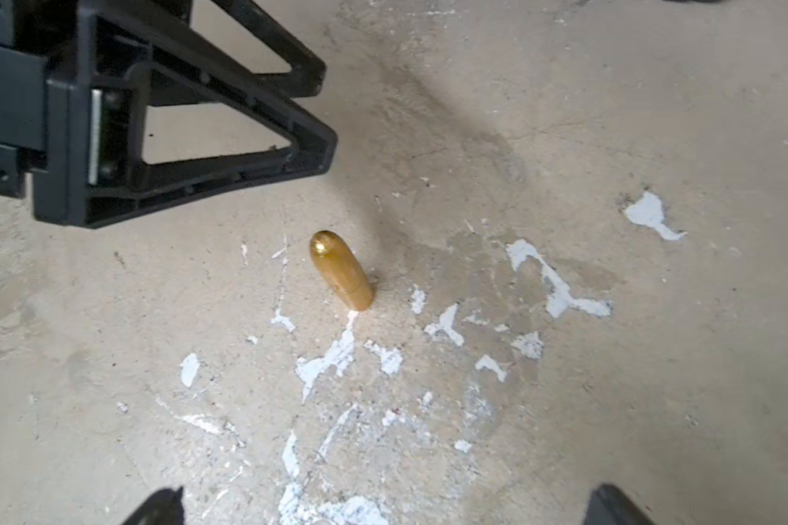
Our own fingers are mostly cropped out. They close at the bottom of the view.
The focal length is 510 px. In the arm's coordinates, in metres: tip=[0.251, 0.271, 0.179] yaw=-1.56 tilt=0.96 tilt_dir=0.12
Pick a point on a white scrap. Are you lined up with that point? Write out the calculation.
White scrap: pixel (648, 212)
Going straight down, the gripper lands at: (439, 518)
Error right in the picture ≈ 0.124 m
Error up in the picture ≈ 0.143 m
Picture right, in the arm's axes = (cos(yaw), sin(yaw)) = (cos(-1.56), sin(-1.56)) = (0.011, -1.000)
Picture up, in the arm's axes = (-sin(yaw), cos(yaw)) = (1.000, 0.011)
Move = error right × picture right + error up × picture up = 0.124 × (0.011, -1.000) + 0.143 × (1.000, 0.011) = (0.144, -0.122) m
New position = tip + move = (0.251, 0.271) + (0.144, -0.122) = (0.395, 0.149) m
Distance to move = √(0.144² + (-0.122)²) = 0.189 m
Lined up (within 0.02 m)? 0.189 ≥ 0.02, so no
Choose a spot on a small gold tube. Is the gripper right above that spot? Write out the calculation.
Small gold tube: pixel (334, 259)
Going straight down, the gripper lands at: (439, 518)
Error right in the picture ≈ -0.040 m
Error up in the picture ≈ 0.098 m
Picture right, in the arm's axes = (cos(yaw), sin(yaw)) = (cos(-1.56), sin(-1.56)) = (0.011, -1.000)
Picture up, in the arm's axes = (-sin(yaw), cos(yaw)) = (1.000, 0.011)
Move = error right × picture right + error up × picture up = -0.040 × (0.011, -1.000) + 0.098 × (1.000, 0.011) = (0.098, 0.041) m
New position = tip + move = (0.251, 0.271) + (0.098, 0.041) = (0.349, 0.312) m
Distance to move = √(0.098² + 0.041²) = 0.106 m
Lined up (within 0.02 m)? 0.106 ≥ 0.02, so no
